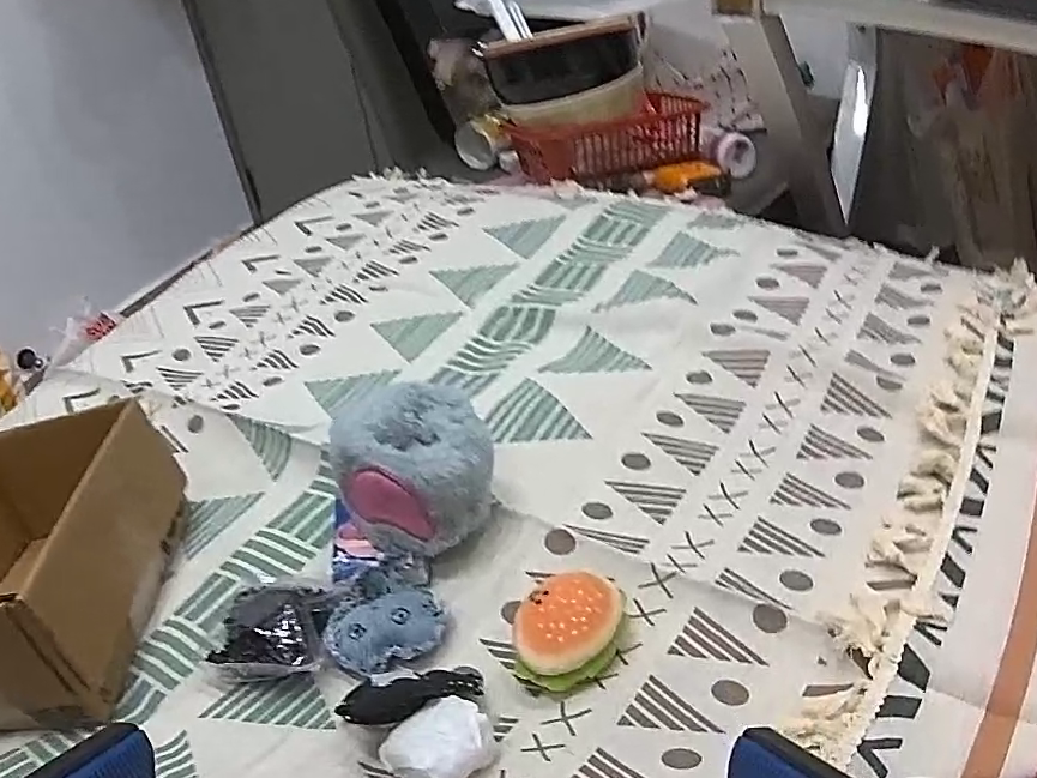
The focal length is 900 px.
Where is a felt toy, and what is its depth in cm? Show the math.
Position in the image: (409, 447)
Edge pixels: (381, 390), (453, 545)
Size in the image = √((453 - 381)² + (545 - 390)²) = 171 px
Physical size ≈ 9.3 cm
Distance from the camera = focal length · physical size / size in the image = 900 · 9.3 / 171 = 48.9 cm
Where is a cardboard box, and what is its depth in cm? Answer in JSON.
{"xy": [2, 637], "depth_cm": 41.6}
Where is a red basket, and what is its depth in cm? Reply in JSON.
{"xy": [602, 150], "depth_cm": 83.0}
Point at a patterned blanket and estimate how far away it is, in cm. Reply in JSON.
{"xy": [888, 507], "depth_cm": 46.0}
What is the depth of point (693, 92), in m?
0.900
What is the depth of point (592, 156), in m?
0.833
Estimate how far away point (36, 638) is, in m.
0.422
